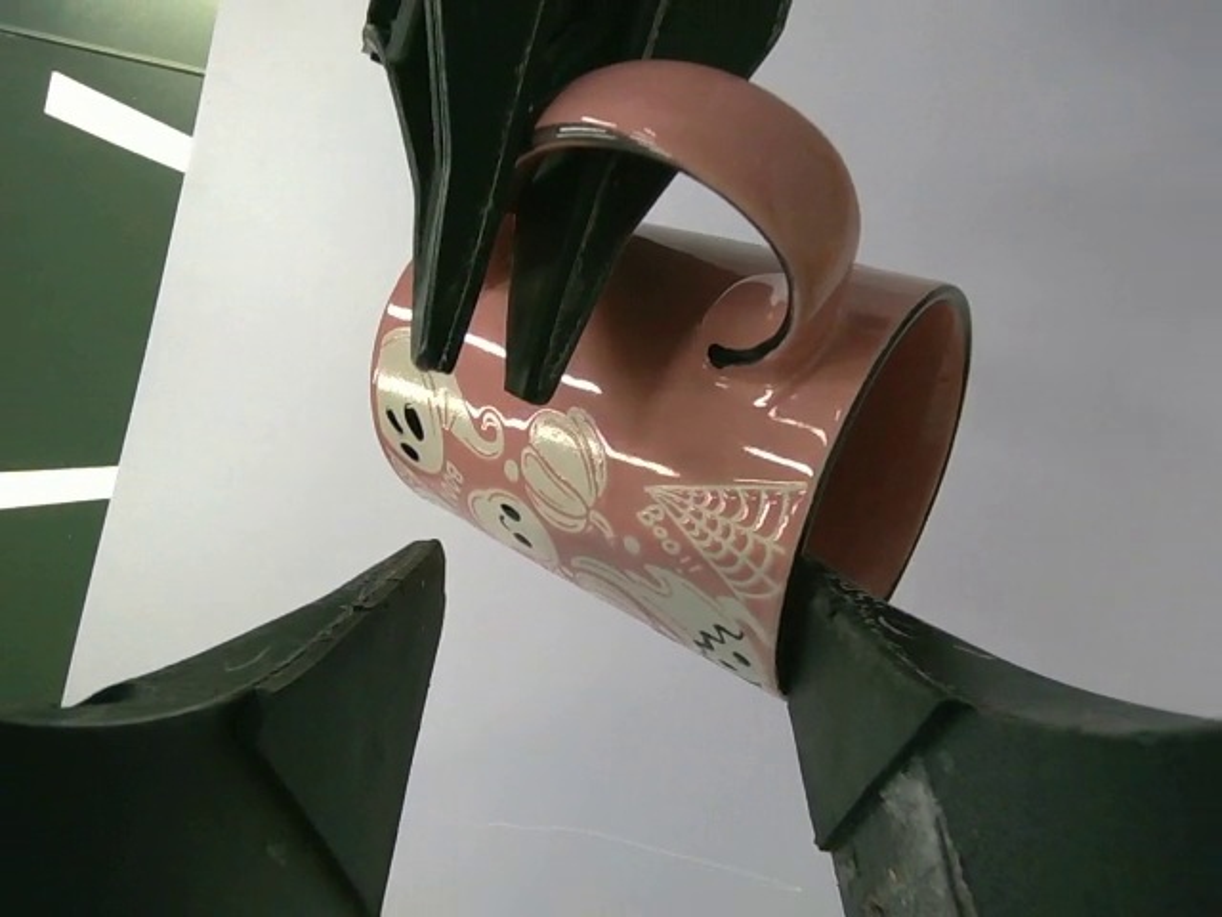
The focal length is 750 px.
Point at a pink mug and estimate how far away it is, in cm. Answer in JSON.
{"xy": [673, 482], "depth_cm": 13.0}
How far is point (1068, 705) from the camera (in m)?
0.072
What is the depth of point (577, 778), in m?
0.583
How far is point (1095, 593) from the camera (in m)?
0.488
